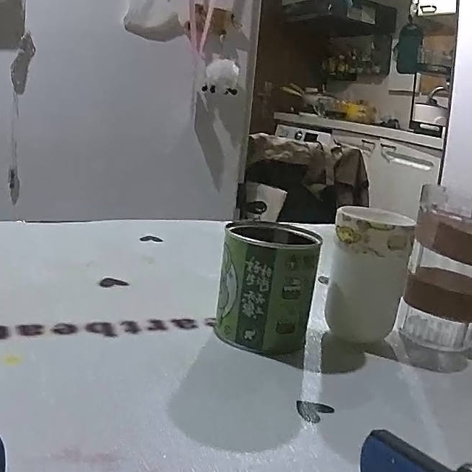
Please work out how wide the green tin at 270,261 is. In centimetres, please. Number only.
6.8
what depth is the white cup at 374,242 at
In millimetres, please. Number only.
375
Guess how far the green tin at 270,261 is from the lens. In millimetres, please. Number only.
364
